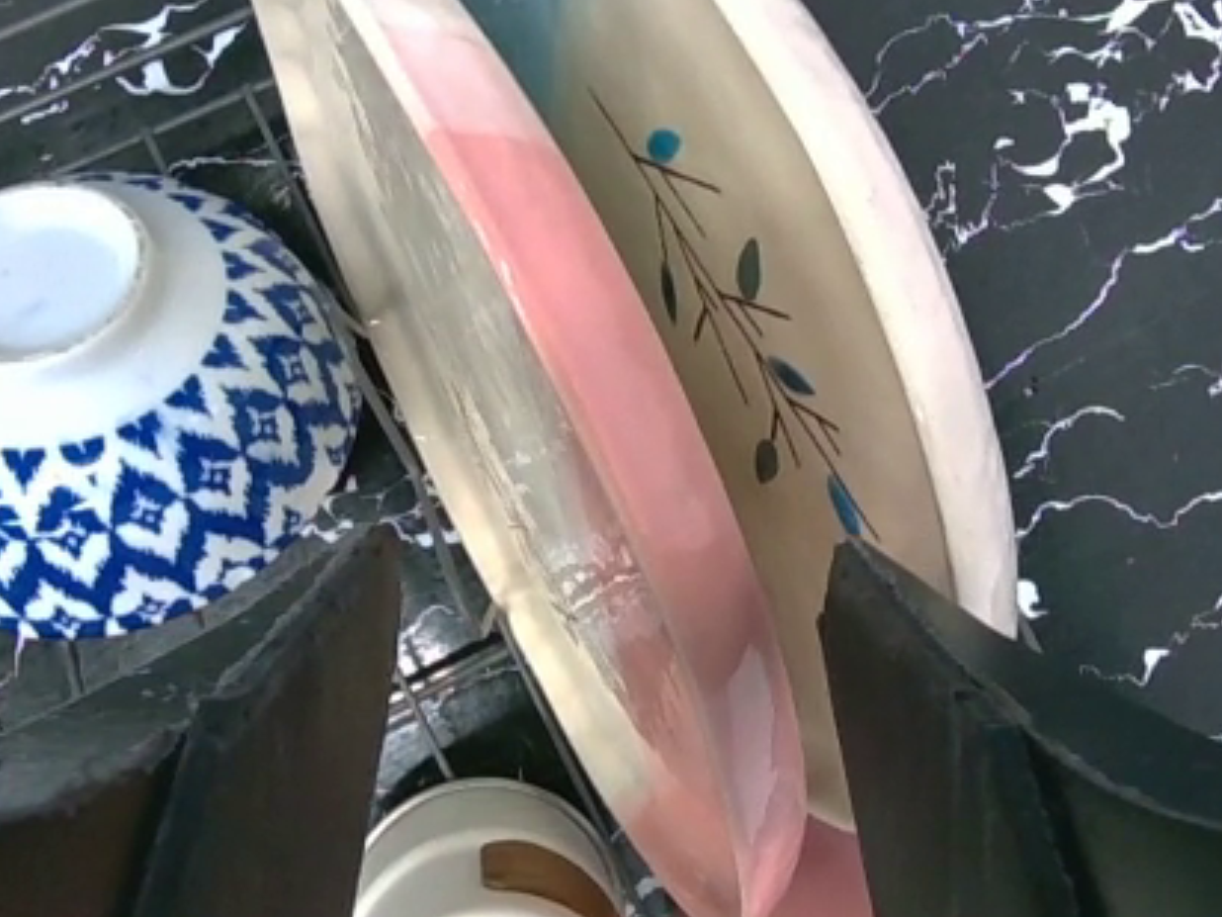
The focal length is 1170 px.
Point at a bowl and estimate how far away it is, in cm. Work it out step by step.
Position in the image: (105, 393)
Edges: (5, 191), (189, 613)
Span in pixels = √((189 − 5)² + (613 − 191)²) = 460 px
True span ≈ 9.7 cm
Distance = focal length × true span ÷ span in pixels = 1170 × 9.7 ÷ 460 = 24.7 cm
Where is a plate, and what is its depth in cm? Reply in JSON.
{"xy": [737, 167], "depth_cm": 16.9}
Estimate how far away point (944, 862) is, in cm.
9.2
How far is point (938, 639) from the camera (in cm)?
10.3
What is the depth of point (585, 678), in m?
0.285
